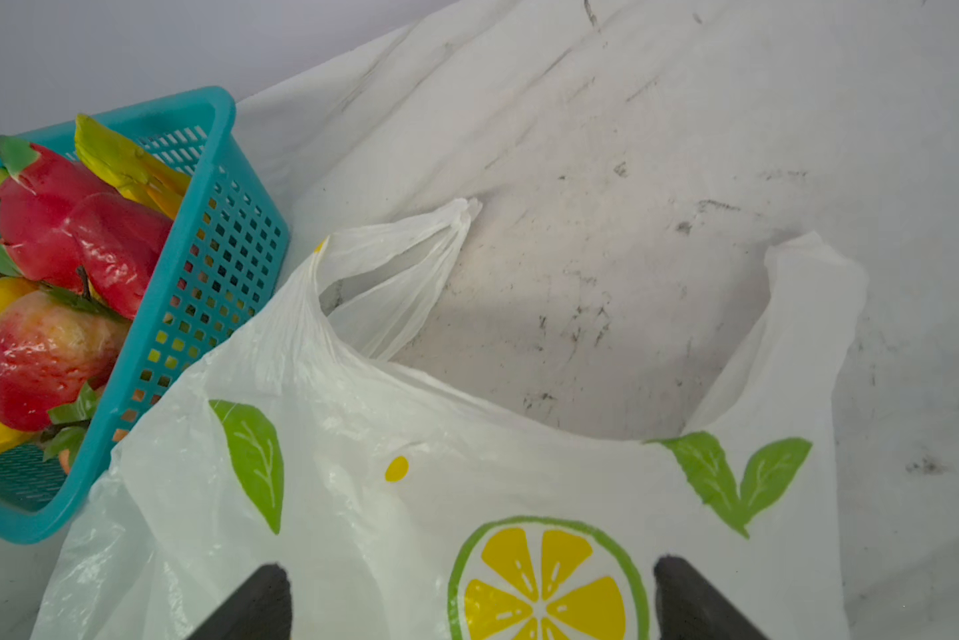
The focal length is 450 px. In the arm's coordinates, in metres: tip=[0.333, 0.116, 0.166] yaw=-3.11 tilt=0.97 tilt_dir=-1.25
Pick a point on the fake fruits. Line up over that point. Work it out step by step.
Fake fruits: at (22, 312)
Spot straight below the gripper: (547, 568)
Offset right in the image ≈ -0.258 m
Offset up in the image ≈ 0.115 m
Image right, in the arm's axes = (cos(yaw), sin(yaw)) = (cos(-3.11), sin(-3.11)) = (-1.000, -0.032)
Image up, in the arm's axes = (-sin(yaw), cos(yaw)) = (0.032, -1.000)
Move = offset right × image right + offset up × image up = -0.258 × (-1.000, -0.032) + 0.115 × (0.032, -1.000) = (0.262, -0.107) m
Target = tip + move = (0.333, 0.116) + (0.262, -0.107) = (0.595, 0.009) m
Length of the move = √(0.262² + (-0.107)²) = 0.283 m
Lined up to begin with (within 0.02 m)? 0.283 ≥ 0.02, so no
